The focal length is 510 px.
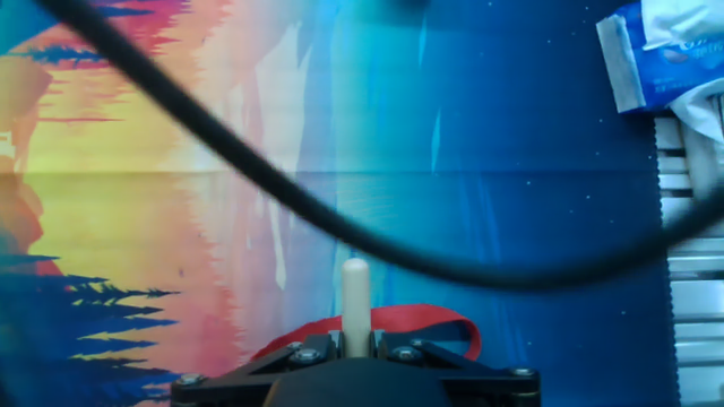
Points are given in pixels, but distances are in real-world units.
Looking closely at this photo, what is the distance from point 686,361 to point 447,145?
29.8 centimetres

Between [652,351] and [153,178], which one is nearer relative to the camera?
[153,178]

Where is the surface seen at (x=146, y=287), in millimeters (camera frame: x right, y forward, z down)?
(-184, 431, 74)

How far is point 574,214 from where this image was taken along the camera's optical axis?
1.576 ft

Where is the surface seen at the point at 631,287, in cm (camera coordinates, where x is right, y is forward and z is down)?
(24.8, 47.8, 8.3)

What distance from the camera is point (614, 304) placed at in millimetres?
474

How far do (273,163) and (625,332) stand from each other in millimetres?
356

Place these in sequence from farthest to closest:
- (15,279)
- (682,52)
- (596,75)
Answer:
(596,75)
(682,52)
(15,279)

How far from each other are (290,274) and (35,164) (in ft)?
0.764

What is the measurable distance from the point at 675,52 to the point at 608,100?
0.068 meters

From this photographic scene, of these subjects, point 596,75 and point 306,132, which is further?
point 596,75

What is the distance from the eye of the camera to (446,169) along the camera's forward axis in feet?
1.550

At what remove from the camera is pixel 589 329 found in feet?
1.535

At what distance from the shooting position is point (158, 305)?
0.430m

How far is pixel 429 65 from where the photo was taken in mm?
483

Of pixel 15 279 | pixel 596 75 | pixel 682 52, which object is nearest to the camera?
pixel 15 279

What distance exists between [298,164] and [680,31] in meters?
0.359

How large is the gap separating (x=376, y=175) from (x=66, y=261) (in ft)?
0.889

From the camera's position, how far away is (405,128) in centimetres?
47.3

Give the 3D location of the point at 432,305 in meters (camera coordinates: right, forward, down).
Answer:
(0.060, 0.452, 0.095)

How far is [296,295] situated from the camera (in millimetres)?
443

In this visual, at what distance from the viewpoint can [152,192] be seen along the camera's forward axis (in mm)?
441
